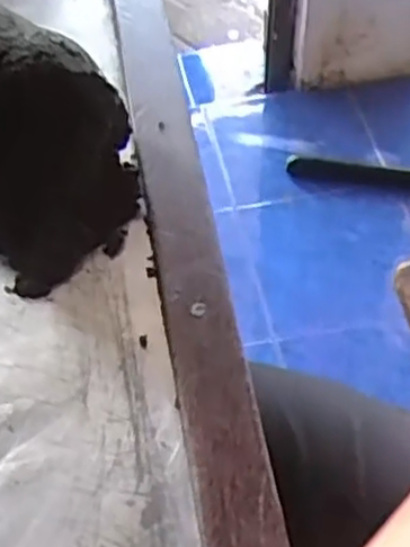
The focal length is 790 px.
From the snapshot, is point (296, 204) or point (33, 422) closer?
point (33, 422)

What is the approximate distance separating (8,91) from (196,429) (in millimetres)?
202

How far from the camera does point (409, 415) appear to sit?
19.95 inches

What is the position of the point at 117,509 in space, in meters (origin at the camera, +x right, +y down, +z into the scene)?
(-0.040, 0.107, 0.351)

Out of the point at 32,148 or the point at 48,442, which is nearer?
the point at 48,442

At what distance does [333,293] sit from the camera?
1.34 m

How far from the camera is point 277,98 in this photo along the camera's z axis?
5.279 feet

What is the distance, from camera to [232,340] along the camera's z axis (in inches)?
15.75

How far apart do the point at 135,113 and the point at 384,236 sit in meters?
0.97

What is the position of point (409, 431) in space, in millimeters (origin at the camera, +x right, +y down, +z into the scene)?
(127, 99, 495)

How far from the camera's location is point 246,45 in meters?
1.80

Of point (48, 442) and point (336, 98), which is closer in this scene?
point (48, 442)

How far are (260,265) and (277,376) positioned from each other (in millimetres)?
850

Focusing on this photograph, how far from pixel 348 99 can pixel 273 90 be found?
6.06 inches

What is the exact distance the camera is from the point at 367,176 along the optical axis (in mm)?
1493

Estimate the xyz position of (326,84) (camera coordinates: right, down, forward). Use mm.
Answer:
(245, -383, 1634)

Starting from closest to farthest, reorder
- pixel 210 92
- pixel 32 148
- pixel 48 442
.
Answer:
pixel 48 442 → pixel 32 148 → pixel 210 92

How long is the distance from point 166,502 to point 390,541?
0.11 metres

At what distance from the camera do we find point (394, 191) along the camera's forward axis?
4.812 feet

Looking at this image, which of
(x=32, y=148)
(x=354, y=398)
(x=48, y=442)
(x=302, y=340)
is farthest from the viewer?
(x=302, y=340)

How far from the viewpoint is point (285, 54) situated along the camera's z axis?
1.59 m

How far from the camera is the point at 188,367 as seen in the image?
390 millimetres

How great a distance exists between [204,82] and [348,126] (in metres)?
0.39
